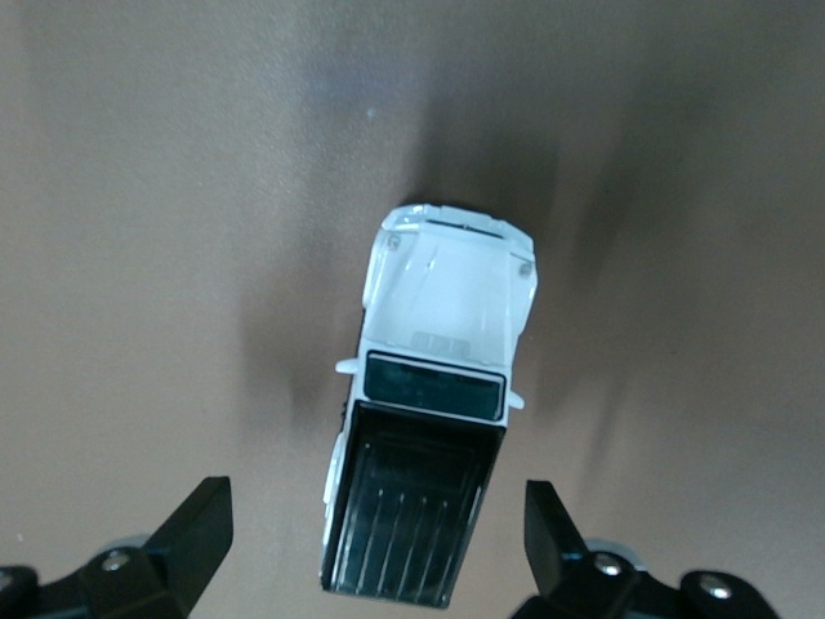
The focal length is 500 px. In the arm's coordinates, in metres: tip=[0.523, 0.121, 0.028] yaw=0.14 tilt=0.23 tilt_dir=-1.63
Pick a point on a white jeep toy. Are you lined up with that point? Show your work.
White jeep toy: pixel (451, 274)
Where the gripper would land: (382, 493)
Gap right in the image ≈ 0.021 m
Gap up in the image ≈ 0.074 m
Image right, in the arm's axes = (cos(yaw), sin(yaw)) = (cos(0.14), sin(0.14)) = (0.990, 0.140)
Image up, in the arm's axes = (-sin(yaw), cos(yaw)) = (-0.140, 0.990)
Move = gap right · image right + gap up · image up = 0.021 · (0.990, 0.140) + 0.074 · (-0.140, 0.990) = (0.010, 0.076) m
Target = tip + move = (0.523, 0.121) + (0.010, 0.076) = (0.533, 0.197) m
Length of the move = √(0.010² + 0.076²) = 0.077 m
Lined up (within 0.02 m)? 0.077 ≥ 0.02, so no
